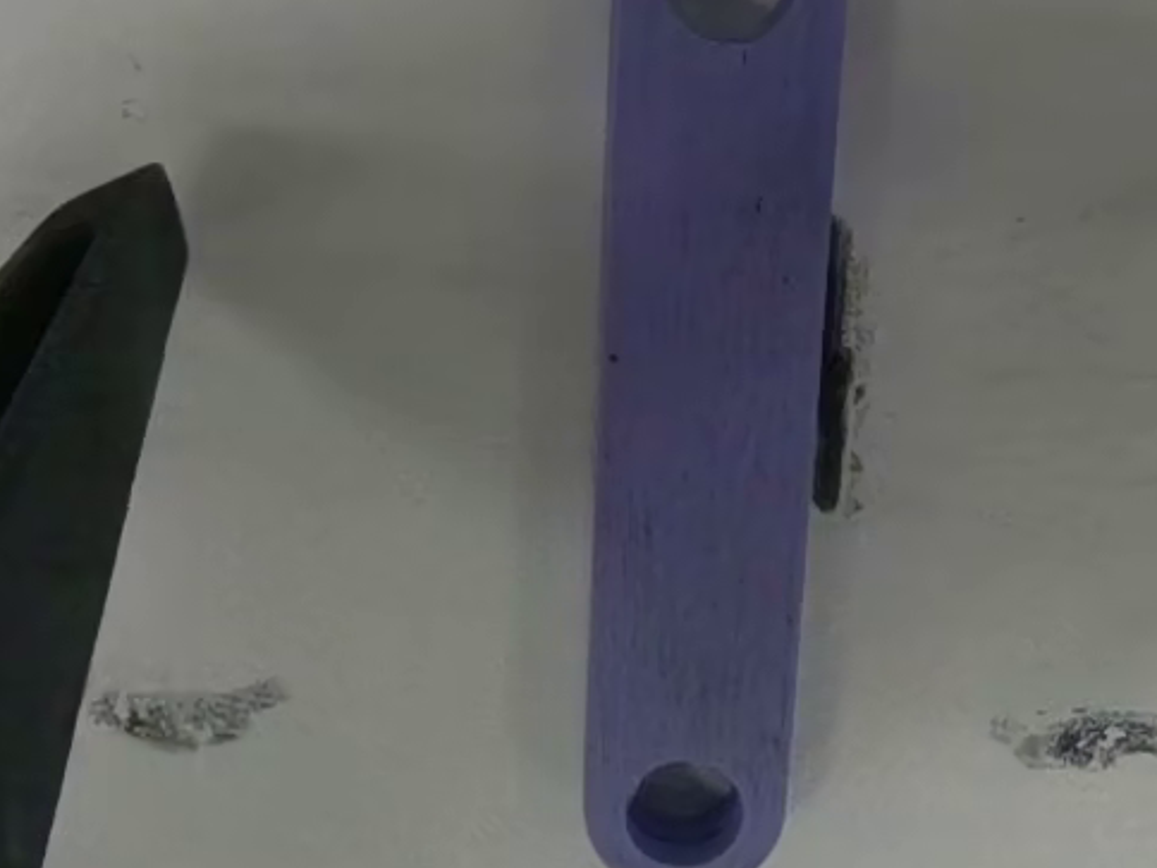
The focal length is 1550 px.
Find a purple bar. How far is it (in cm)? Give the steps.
Position in the image: (713, 393)
Edges: (601, 377), (833, 386)
Size in pixels = sqrt((833 - 601)^2 + (386 - 377)^2) = 232 px
True size: about 1.9 cm
Distance = focal length * true size / size in pixels = 1550 * 1.9 / 232 = 12.7 cm
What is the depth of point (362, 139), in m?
0.13
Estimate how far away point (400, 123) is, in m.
0.13
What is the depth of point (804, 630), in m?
0.14
